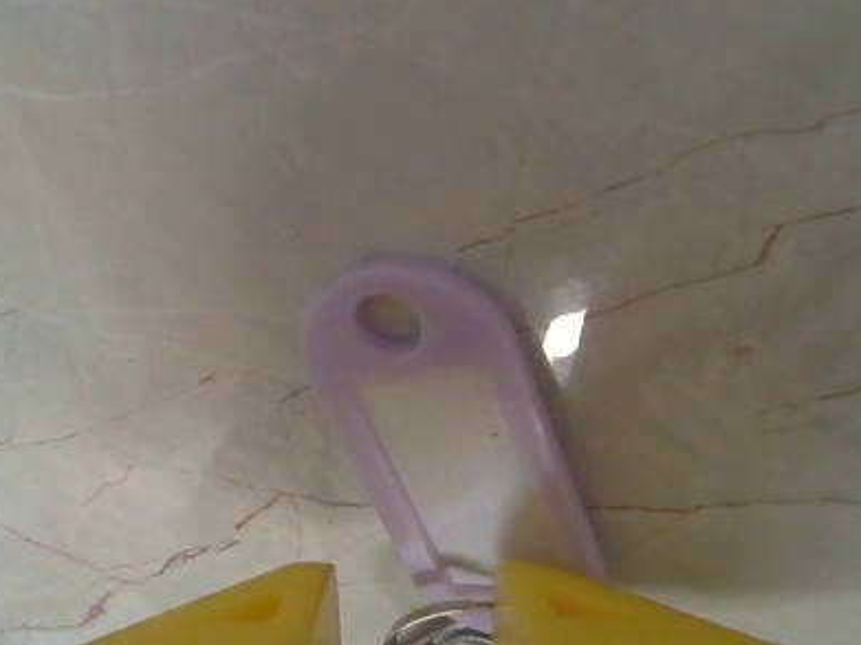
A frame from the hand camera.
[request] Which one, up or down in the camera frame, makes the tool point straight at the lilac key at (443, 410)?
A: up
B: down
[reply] A
